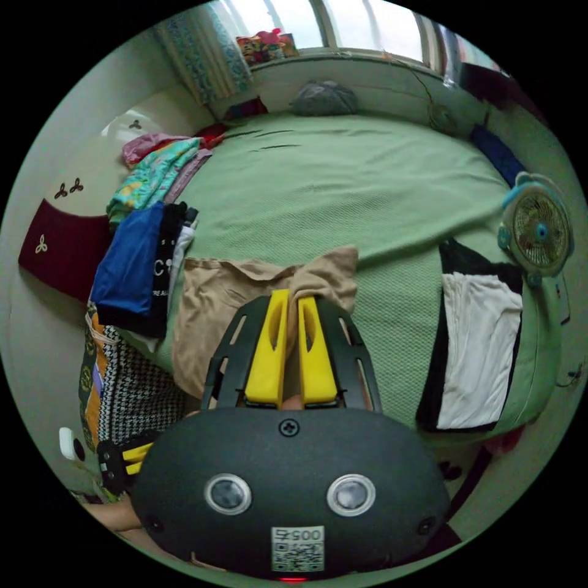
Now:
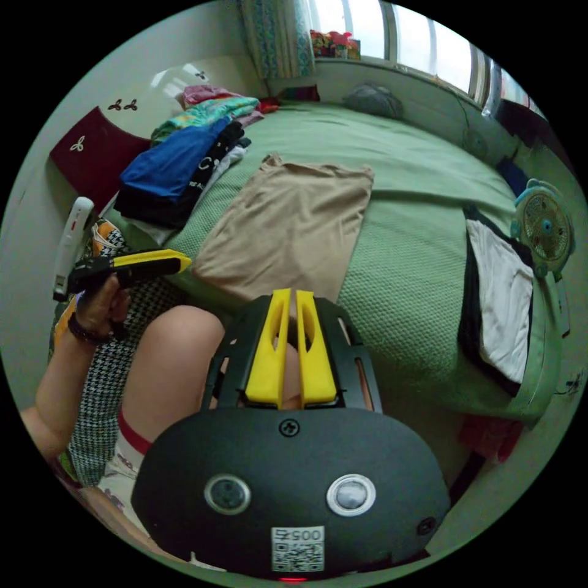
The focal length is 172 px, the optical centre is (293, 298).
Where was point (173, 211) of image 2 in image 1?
[151, 323]
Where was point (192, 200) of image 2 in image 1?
[162, 308]
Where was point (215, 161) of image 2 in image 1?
[167, 262]
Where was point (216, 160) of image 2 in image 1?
[168, 260]
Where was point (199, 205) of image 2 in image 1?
[171, 308]
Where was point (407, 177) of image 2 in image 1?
[373, 222]
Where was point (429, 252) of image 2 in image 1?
[395, 337]
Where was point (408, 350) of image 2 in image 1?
hidden
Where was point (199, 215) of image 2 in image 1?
[175, 322]
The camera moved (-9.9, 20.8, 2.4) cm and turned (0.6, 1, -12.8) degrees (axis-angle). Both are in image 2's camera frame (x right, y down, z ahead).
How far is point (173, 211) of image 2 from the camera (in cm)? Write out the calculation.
Match in image 1: (151, 323)
Lens distortion: too large to triangulate
Depth by eye: about 34.7 cm
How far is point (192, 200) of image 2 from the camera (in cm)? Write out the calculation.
Match in image 1: (162, 308)
Lens distortion: too large to triangulate
Depth by eye: about 36.7 cm
